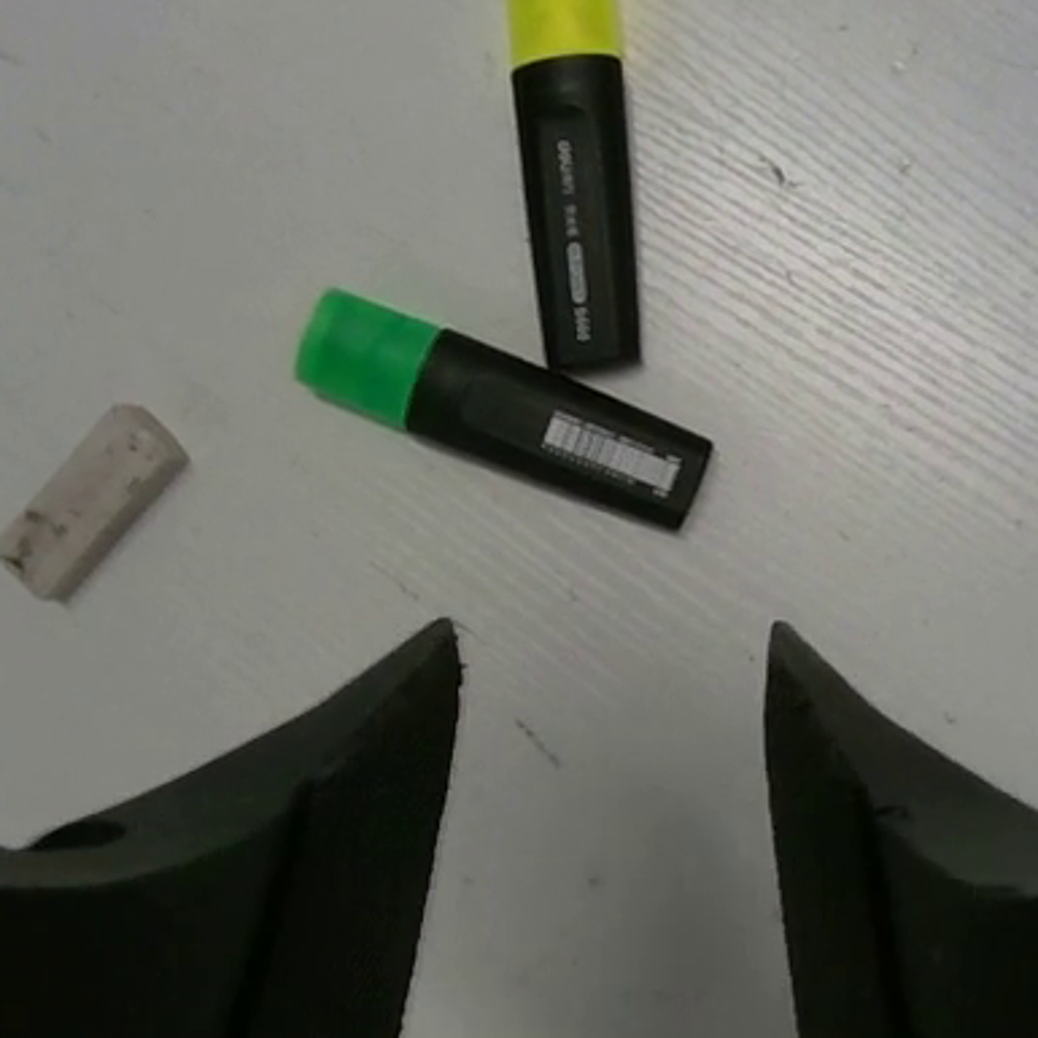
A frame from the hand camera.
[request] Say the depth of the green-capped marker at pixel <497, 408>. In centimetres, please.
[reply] 25.6 cm
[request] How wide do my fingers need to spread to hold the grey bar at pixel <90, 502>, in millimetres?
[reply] 23 mm
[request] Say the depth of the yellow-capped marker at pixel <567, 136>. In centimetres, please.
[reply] 25.2 cm
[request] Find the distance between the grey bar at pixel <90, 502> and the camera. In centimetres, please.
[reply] 27.5 cm
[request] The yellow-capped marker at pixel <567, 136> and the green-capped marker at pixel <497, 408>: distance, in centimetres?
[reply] 6.7 cm
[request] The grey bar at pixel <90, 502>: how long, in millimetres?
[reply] 56 mm
